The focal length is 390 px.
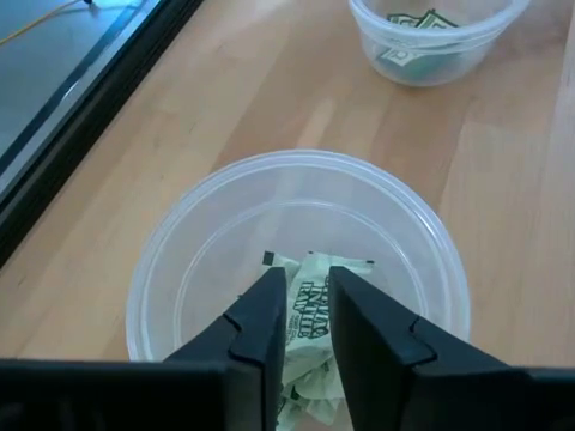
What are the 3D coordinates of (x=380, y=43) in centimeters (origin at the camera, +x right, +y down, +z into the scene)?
(5.7, -10.7, 24.6)

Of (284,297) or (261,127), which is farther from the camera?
(261,127)

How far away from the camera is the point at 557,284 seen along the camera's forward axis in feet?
0.647

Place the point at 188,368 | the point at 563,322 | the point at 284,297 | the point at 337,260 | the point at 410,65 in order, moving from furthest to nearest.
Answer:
1. the point at 410,65
2. the point at 563,322
3. the point at 337,260
4. the point at 284,297
5. the point at 188,368

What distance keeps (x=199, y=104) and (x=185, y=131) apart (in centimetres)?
2.6

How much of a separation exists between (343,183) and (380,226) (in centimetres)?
2.1

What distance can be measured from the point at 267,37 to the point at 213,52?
46mm

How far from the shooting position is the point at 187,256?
0.148 m

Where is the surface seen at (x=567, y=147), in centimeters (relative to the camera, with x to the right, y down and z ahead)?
(16.1, -3.9, 23.4)

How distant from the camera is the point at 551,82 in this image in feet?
0.850

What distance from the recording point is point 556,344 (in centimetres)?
18.4

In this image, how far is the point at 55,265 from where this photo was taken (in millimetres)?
233

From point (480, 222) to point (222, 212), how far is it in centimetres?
14.5

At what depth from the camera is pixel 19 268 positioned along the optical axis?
0.235 metres

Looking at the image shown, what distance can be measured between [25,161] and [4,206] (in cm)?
3.6

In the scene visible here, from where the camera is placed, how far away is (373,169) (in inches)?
5.60

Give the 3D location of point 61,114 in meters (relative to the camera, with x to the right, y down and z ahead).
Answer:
(-0.167, -0.075, 0.274)

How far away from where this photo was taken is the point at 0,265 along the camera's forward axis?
23.6 cm

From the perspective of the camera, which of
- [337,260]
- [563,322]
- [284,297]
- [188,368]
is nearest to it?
[188,368]

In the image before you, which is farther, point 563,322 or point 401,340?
point 563,322

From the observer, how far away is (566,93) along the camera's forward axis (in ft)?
0.831

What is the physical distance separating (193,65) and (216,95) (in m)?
0.043

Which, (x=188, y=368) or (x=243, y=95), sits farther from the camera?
(x=243, y=95)
